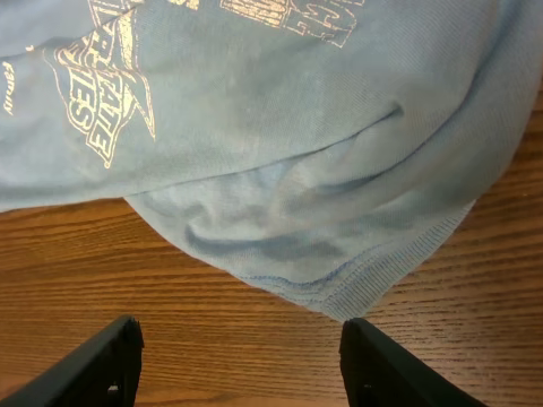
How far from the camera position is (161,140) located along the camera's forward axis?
16.7cm

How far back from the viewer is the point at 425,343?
15.8 centimetres

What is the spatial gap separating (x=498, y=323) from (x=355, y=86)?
0.343ft

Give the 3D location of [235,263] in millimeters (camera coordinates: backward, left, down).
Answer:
(-167, 17, 27)

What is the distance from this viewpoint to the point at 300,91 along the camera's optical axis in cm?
14.4

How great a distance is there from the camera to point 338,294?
15.9 cm

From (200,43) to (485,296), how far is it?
0.148 metres

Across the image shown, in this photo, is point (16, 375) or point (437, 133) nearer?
point (437, 133)

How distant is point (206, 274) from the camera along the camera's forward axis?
0.626 feet

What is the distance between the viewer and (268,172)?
0.160 metres

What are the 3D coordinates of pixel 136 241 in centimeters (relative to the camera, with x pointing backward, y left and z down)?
(-20.3, 7.7, 2.2)

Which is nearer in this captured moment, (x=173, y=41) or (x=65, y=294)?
(x=173, y=41)

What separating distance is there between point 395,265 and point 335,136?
0.057 metres

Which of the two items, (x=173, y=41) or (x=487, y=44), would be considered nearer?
(x=487, y=44)

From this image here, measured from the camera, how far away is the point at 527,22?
120 mm

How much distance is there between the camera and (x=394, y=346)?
77 mm
